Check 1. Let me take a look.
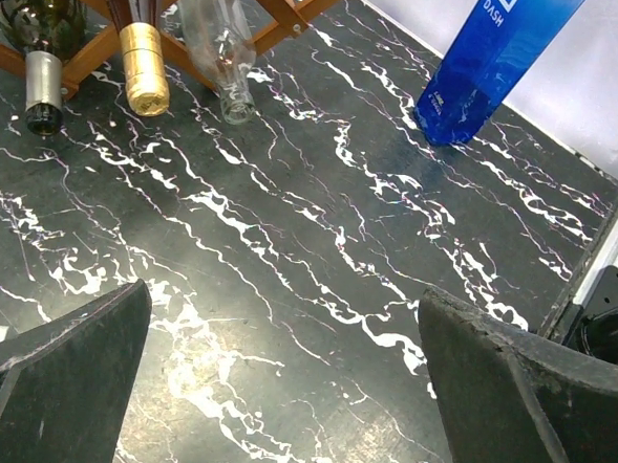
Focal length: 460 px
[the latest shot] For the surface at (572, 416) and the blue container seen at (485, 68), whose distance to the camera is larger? The blue container seen at (485, 68) is further away.
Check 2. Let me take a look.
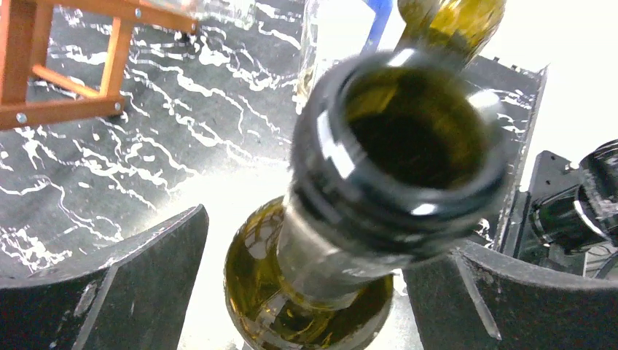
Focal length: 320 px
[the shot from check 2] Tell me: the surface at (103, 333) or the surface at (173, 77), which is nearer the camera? The surface at (103, 333), by the look of it.
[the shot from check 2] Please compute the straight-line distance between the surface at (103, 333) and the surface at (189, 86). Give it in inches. 14.5 inches or so.
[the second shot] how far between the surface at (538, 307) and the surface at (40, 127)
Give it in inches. The distance is about 18.0 inches.
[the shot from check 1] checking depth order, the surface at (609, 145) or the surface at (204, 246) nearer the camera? It looks like the surface at (204, 246) is nearer.
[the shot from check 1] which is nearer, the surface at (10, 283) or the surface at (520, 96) The surface at (10, 283), I think.
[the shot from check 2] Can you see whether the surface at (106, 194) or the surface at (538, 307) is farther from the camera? The surface at (106, 194), by depth.
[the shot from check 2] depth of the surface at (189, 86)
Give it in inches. I'd estimate 15.6 inches.
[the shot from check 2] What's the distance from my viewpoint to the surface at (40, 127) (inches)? It's about 13.9 inches away.
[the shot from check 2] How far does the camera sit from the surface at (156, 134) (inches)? Roughly 14.3 inches.
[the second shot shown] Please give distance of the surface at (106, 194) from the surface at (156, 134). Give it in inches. Best guess: 3.3 inches.
